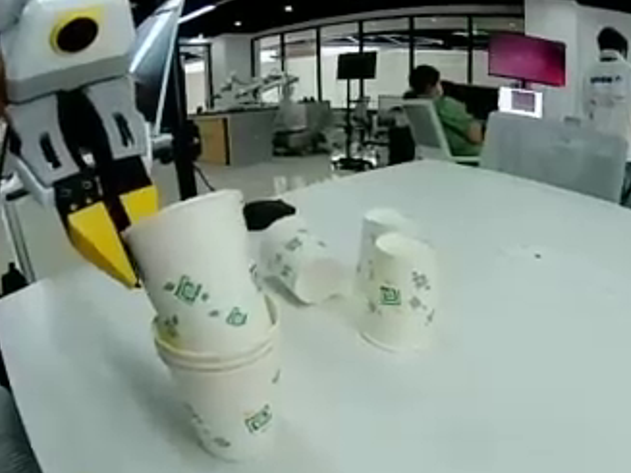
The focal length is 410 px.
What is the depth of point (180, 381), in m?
0.21
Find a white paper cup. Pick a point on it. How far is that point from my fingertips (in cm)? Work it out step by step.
Where the fingertips would meet: at (344, 460), depth ≈ 12.8 cm
White paper cup: at (400, 280), depth ≈ 32.1 cm
Forward = object depth − fingertip depth = 32.1 − 12.8 = 19.3 cm
Right of the fingertips ≈ 6.0 cm
Down from the fingertips ≈ -6.7 cm
Total distance = √(forward² + right² + down²) = √(19.3² + 6.0² + (-6.7)²) = 21.3 cm
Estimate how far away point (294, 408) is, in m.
0.29
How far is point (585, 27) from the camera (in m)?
3.13
